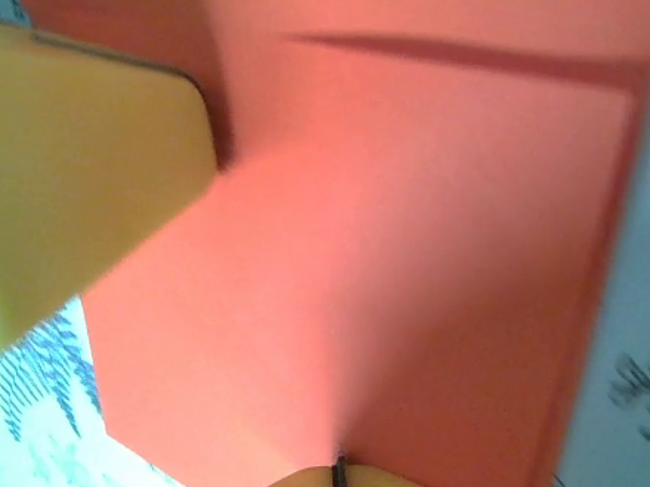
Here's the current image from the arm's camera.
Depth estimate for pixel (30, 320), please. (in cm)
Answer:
I'd say 6 centimeters.
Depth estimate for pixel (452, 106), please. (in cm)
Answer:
I'd say 6 centimeters.
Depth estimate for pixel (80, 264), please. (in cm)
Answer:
I'd say 7 centimeters.
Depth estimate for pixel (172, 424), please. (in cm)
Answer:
I'd say 12 centimeters.
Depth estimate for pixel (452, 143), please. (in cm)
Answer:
I'd say 6 centimeters.
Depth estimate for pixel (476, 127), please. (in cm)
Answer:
I'd say 6 centimeters.
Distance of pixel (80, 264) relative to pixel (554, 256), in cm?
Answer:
Close to 5 centimeters.
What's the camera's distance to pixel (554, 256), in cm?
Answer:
It's roughly 6 centimeters from the lens.
